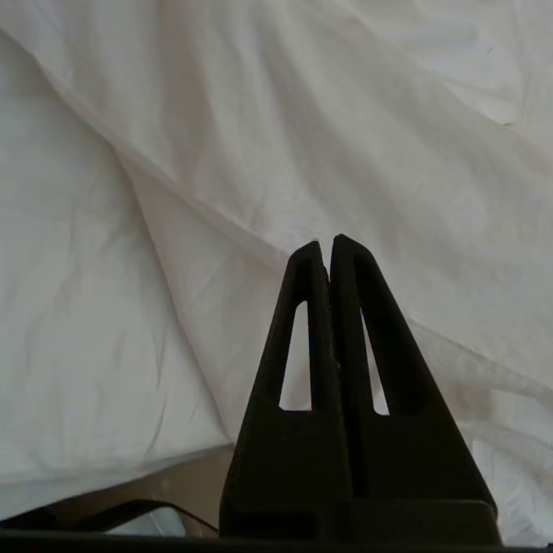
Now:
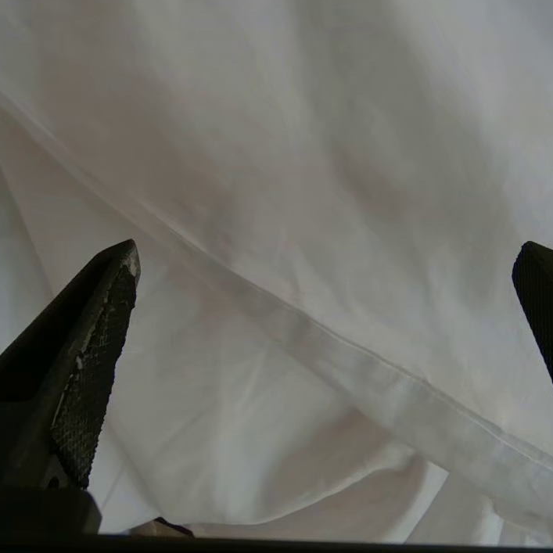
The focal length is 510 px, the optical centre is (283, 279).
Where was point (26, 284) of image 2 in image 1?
[154, 274]
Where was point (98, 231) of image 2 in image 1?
[197, 237]
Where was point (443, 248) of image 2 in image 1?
[373, 227]
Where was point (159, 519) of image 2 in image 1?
[228, 437]
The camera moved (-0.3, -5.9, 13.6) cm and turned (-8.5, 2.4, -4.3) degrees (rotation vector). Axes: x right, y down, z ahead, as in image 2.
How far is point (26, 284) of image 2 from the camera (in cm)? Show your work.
In image 1: (154, 274)
Lens distortion: small
Without the rotation = (154, 274) rotated by (8.5, -2.4, 4.3) degrees = (133, 186)
Disparity in x = 133 − 26 = 107 px
Pixels from centre = 133 − 283 = -150 px
Depth = (focal length × move right − pixels from centre × move ahead) ÷ disparity = (510 × (-0.3) − (-150) × 13.6) ÷ 107 = (-153 − (-2040)) ÷ 107 = 1887 ÷ 107 = 17.6 cm
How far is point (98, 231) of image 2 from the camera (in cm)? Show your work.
In image 1: (197, 237)
Lens distortion: small
Without the rotation = (197, 237) rotated by (8.5, -2.4, 4.3) degrees = (179, 151)
Disparity in x = 179 − 98 = 81 px
Pixels from centre = 179 − 283 = -104 px
Depth = (focal length × move right − pixels from centre × move ahead) ÷ disparity = (510 × (-0.3) − (-104) × 13.6) ÷ 81 = (-153 − (-1414.4)) ÷ 81 = 1261.4 ÷ 81 = 15.6 cm
